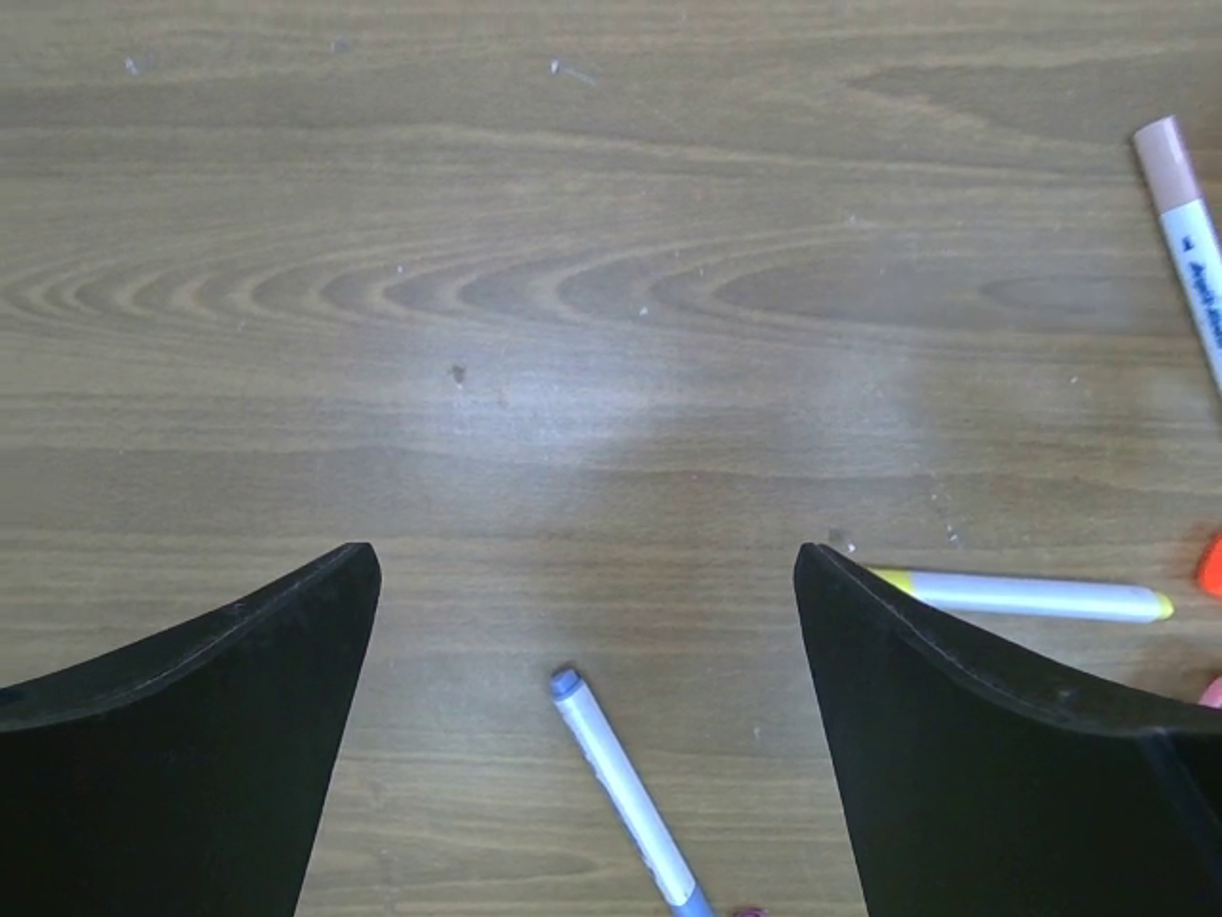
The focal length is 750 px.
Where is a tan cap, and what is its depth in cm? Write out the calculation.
Position in the image: (1159, 144)
Endpoints: (1151, 124), (1181, 205)
Size in the image = √((1181 − 1151)² + (205 − 124)²) = 86 px
True size ≈ 3.0 cm
Distance = focal length × true size / size in the image = 750 × 3.0 / 86 = 26.2 cm
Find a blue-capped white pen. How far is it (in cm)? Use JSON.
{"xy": [579, 707], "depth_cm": 26.7}
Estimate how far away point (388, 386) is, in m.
0.27
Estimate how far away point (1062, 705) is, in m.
0.07
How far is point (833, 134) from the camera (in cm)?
26.7
